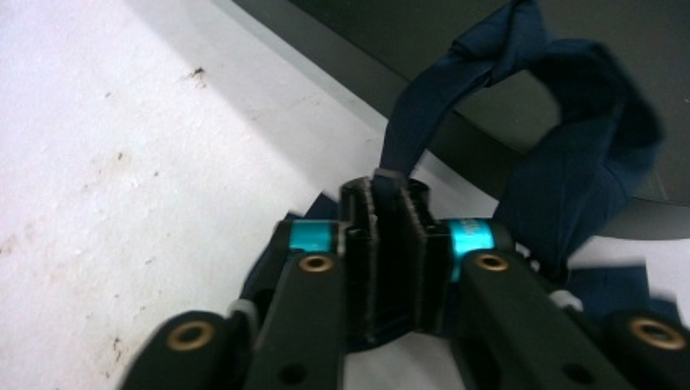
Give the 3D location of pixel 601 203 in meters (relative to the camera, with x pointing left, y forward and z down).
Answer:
(-0.056, 0.076, 0.002)

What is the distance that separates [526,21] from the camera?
0.082 metres

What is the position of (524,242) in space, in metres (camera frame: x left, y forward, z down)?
(-0.043, 0.083, 0.011)

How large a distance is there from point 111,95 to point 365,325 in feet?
0.521

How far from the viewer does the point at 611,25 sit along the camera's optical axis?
0.137 m

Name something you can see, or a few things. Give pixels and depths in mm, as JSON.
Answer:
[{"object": "blue cloth", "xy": [573, 161], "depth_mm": 76}]

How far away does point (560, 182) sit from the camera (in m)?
0.077

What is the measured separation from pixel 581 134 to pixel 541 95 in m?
0.046

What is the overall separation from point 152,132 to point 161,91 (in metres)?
0.022

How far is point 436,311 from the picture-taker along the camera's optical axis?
3.10 inches

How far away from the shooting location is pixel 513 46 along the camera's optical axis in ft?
0.270

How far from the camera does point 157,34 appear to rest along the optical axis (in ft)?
0.574

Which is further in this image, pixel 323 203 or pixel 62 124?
pixel 62 124

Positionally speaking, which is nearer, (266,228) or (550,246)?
(550,246)

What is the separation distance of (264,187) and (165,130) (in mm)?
55

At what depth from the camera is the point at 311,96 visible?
146 mm

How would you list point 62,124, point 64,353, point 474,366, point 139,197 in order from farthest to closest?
point 62,124 > point 139,197 > point 64,353 > point 474,366

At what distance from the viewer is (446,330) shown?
3.05 inches
